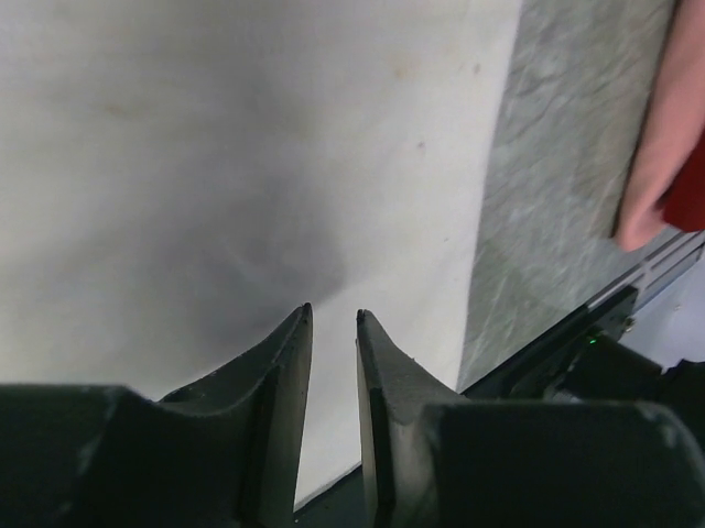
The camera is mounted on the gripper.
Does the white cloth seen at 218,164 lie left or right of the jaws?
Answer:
left
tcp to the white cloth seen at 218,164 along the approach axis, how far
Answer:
about 1.1 in
